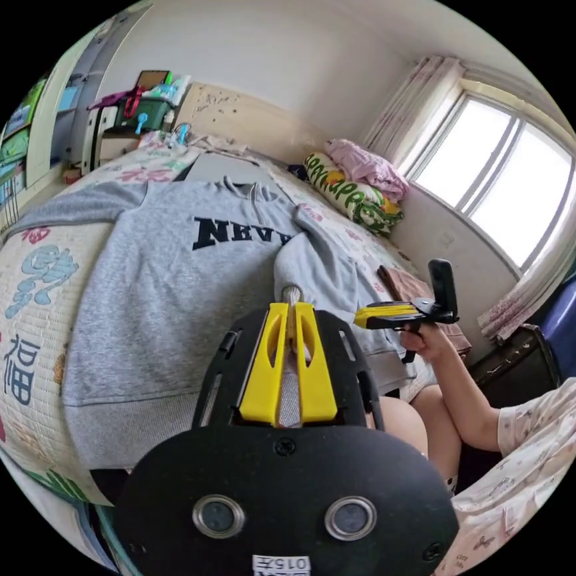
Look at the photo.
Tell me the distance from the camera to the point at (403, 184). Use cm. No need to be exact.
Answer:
159 cm
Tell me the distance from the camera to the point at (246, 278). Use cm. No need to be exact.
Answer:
42 cm
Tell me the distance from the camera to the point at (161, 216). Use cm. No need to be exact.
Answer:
45 cm
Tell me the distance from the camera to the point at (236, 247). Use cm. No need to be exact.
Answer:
49 cm
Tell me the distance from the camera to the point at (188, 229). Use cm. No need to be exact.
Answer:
46 cm
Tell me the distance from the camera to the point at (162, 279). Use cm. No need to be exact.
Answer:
32 cm
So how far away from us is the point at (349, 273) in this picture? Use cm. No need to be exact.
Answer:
66 cm
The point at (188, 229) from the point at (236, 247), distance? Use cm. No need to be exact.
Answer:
15 cm
